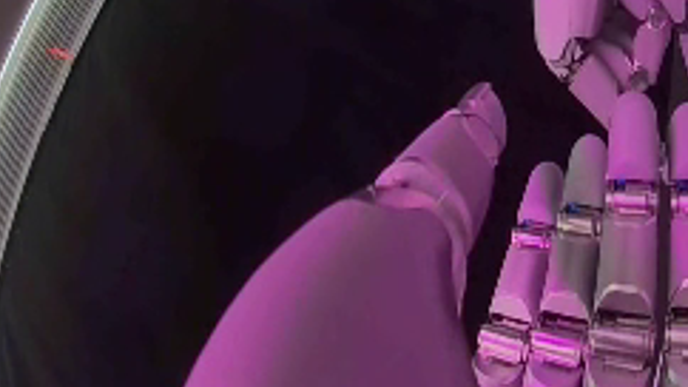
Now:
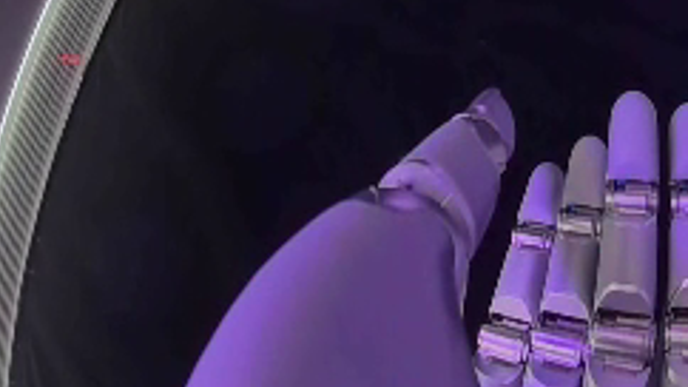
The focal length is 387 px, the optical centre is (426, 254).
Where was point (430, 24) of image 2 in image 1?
[415, 51]
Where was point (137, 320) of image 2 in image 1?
[114, 321]
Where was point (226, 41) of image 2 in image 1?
[213, 49]
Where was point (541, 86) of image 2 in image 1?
[521, 121]
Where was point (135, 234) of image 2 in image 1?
[114, 235]
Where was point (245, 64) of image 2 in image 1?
[232, 74]
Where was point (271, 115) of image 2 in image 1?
[254, 129]
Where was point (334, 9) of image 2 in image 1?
[321, 28]
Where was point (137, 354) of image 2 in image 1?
[112, 355]
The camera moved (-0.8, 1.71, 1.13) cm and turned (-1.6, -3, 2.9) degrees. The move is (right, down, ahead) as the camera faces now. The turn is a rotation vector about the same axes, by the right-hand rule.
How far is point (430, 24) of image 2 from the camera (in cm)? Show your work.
Match in image 1: (415, 51)
Lens distortion: too large to triangulate
Depth by eye: about 65.9 cm
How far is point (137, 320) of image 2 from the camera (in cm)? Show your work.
Match in image 1: (114, 321)
Lens distortion: too large to triangulate
Depth by eye: about 71.2 cm
